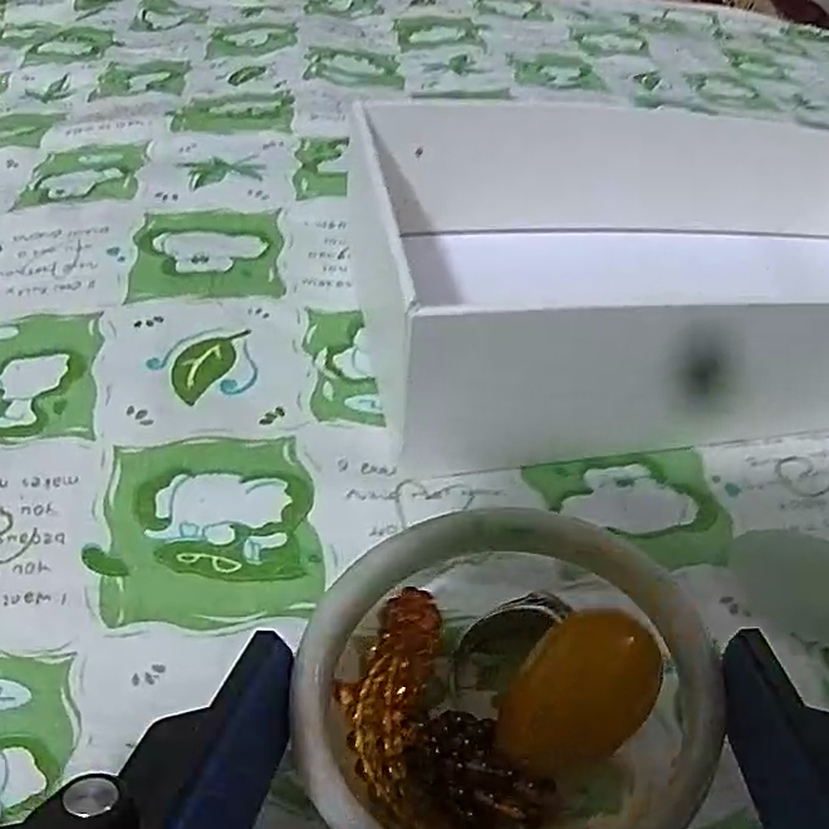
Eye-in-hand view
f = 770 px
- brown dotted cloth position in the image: Not found
- the empty white box near (x=569, y=369) observed depth: 154 mm
- green-patterned cloth pixel: (x=5, y=369)
- length estimate for the yellow oval stone: 30 mm
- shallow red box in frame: No
